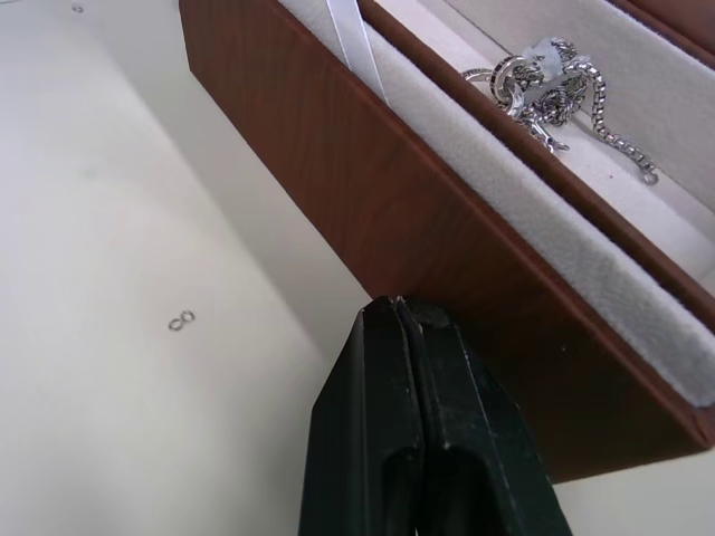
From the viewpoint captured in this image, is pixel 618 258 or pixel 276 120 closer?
pixel 618 258

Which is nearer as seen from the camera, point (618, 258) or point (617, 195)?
point (618, 258)

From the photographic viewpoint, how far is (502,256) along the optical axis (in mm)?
73

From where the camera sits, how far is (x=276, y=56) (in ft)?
0.33

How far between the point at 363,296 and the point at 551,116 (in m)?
0.10

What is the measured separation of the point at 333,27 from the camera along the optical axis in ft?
0.27

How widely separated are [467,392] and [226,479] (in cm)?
5.4

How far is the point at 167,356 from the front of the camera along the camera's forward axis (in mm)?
99

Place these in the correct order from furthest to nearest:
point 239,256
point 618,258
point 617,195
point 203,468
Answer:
point 617,195
point 239,256
point 203,468
point 618,258

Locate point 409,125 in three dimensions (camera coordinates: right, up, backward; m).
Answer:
(0.009, 0.025, -0.079)

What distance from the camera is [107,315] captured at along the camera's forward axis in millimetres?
102

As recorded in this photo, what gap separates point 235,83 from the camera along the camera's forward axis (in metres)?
0.13

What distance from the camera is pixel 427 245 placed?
8.5 centimetres

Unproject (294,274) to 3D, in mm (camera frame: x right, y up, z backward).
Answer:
(-17, -2, -114)

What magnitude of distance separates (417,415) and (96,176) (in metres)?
0.11

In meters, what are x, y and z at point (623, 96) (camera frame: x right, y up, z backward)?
(0.091, 0.058, -0.151)

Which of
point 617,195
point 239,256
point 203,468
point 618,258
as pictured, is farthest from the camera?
point 617,195

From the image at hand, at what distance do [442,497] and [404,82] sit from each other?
0.07 metres

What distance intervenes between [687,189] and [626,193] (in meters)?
0.02

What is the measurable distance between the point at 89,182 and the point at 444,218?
0.10 meters

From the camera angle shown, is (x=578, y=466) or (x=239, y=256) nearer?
(x=578, y=466)

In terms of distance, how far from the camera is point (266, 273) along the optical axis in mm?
113

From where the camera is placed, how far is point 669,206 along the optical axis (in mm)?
152
